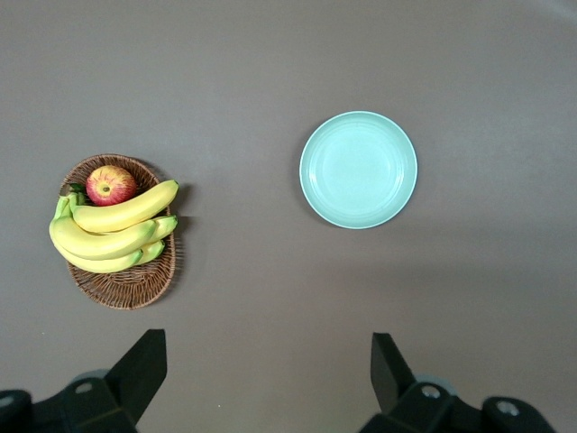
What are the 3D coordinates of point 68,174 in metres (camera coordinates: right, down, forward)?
(-0.393, -0.081, 0.611)

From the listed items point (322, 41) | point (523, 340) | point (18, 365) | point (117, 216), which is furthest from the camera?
point (18, 365)

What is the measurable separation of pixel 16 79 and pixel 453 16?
30.48 inches

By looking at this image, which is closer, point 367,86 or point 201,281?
point 367,86

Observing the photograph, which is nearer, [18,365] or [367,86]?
[367,86]

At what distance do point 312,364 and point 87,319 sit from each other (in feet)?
1.46

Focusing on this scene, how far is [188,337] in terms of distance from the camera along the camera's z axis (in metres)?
0.67

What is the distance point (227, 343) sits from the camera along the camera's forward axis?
0.67m

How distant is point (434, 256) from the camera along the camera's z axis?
24.79 inches

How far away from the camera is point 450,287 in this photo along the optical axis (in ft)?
2.08

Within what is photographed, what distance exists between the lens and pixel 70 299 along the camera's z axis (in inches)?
26.50

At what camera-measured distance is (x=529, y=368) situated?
64.6 cm

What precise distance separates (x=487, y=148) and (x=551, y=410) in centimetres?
50.7

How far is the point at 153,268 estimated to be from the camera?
2.123ft

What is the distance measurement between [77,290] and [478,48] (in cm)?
84.9

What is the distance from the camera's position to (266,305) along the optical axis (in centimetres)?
65.5

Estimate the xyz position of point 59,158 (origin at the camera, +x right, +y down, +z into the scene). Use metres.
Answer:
(-0.428, -0.115, 0.640)

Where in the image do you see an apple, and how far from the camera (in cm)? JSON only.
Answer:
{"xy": [111, 185], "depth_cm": 57.0}

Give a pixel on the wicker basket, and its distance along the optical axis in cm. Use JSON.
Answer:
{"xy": [127, 280], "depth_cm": 65.4}
